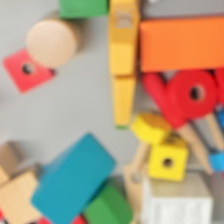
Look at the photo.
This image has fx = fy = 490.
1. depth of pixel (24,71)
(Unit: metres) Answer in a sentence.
Pixel (24,71) is at a depth of 0.465m.
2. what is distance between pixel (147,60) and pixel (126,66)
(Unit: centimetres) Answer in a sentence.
The estimated distance from pixel (126,66) to pixel (147,60) is 2.7cm.
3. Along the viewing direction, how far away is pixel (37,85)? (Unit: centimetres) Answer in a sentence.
From the viewpoint of this photo, pixel (37,85) is 46.5cm away.
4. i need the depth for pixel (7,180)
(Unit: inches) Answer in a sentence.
Looking through the camera, pixel (7,180) is about 18.2in away.
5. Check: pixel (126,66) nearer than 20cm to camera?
no
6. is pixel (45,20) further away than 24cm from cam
yes
